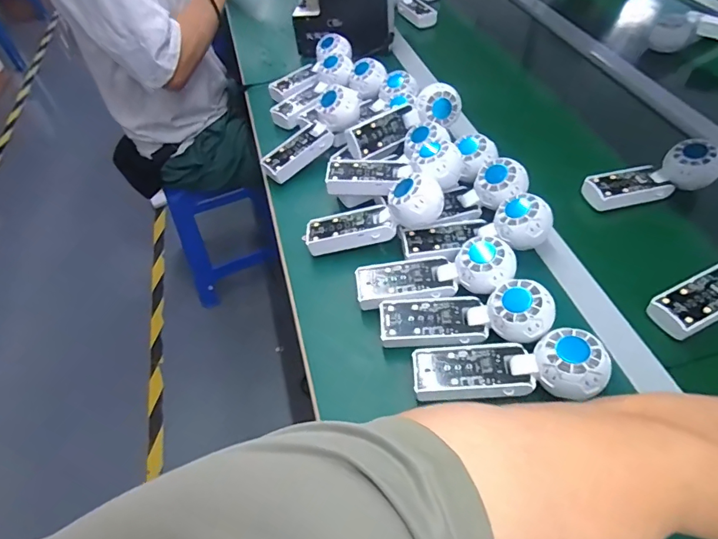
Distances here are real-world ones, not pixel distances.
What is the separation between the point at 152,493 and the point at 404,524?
0.10 m

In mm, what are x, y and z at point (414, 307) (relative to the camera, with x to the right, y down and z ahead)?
(58, 40, 476)

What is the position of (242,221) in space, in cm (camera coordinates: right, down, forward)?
(-37.9, -15.5, 146.2)

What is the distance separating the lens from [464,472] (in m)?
0.19

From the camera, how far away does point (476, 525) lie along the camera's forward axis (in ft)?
0.60

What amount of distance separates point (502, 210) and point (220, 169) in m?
0.80

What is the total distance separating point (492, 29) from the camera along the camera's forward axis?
1.61 m

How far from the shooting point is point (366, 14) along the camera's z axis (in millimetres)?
822

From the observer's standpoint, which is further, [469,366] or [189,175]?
[189,175]

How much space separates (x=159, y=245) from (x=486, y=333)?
143.0cm

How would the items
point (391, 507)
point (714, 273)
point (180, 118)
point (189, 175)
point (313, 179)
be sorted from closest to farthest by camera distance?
point (391, 507) < point (714, 273) < point (313, 179) < point (180, 118) < point (189, 175)

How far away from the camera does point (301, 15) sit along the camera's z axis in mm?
855

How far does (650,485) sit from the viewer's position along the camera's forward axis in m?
0.21

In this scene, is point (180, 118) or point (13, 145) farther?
point (13, 145)

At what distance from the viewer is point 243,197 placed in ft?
4.75

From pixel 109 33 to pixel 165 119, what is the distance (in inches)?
8.40

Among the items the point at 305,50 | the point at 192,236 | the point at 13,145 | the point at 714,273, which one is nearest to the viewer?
the point at 714,273

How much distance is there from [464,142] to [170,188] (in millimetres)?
833

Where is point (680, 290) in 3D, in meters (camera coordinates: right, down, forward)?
(0.343, 0.022, 0.481)

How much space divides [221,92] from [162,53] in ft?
1.04

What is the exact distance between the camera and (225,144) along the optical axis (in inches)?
42.46

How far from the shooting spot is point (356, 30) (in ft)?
2.76
